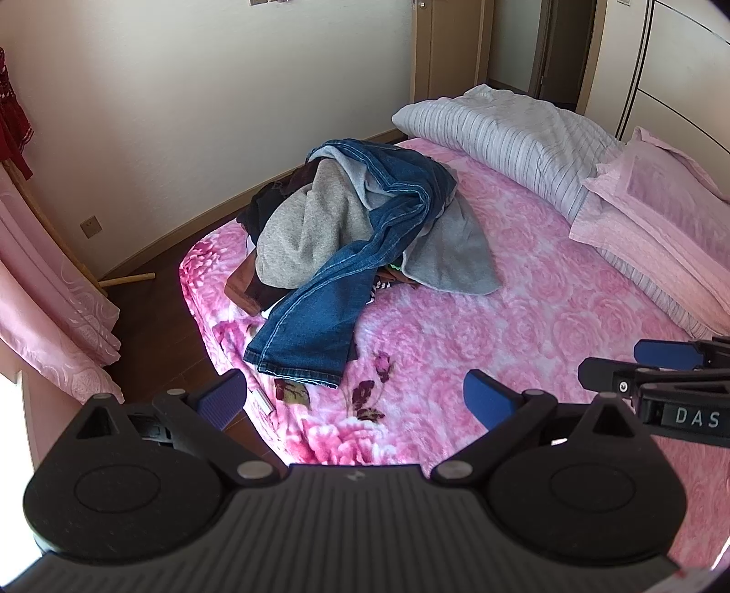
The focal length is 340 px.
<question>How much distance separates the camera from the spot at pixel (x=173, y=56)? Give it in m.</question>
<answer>I'd estimate 0.829 m.</answer>
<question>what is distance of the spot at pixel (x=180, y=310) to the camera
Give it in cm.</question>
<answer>I'd estimate 123.4 cm.</answer>
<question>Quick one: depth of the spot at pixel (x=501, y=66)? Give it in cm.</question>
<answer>Around 263.1 cm.</answer>
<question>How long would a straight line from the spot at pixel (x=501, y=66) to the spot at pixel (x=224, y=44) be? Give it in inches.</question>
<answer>It's about 114.5 in.</answer>
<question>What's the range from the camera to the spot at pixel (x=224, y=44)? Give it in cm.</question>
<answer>It's roughly 91.3 cm from the lens.</answer>
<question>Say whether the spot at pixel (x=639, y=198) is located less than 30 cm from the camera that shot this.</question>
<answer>No</answer>
